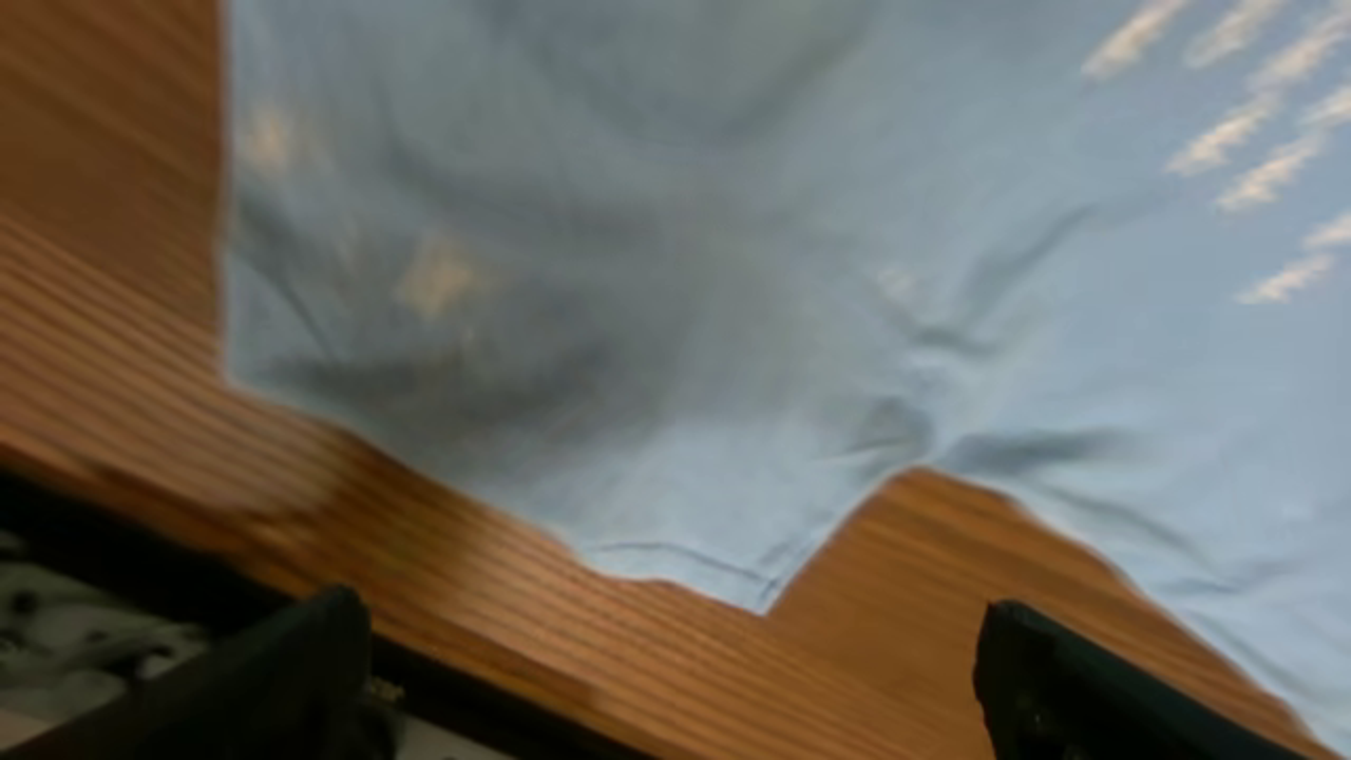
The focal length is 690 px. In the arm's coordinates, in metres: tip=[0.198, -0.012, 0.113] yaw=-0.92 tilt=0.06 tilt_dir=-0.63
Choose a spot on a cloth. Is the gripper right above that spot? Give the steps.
Cloth: at (691, 260)
Going straight down, the gripper lands at: (654, 325)
Offset right in the image ≈ 0.010 m
Offset up in the image ≈ 0.020 m
Image right, in the arm's axes = (cos(yaw), sin(yaw)) = (cos(-0.92), sin(-0.92)) = (0.606, -0.796)
Image up, in the arm's axes = (-sin(yaw), cos(yaw)) = (0.796, 0.606)
Move = offset right * image right + offset up * image up = 0.010 * (0.606, -0.796) + 0.020 * (0.796, 0.606) = (0.022, 0.004) m
Target = tip + move = (0.198, -0.012) + (0.022, 0.004) = (0.220, -0.008) m
Length of the move = sqrt(0.022^2 + 0.004^2) = 0.022 m
Lined up (within 0.02 m)? 0.022 >= 0.02, so no
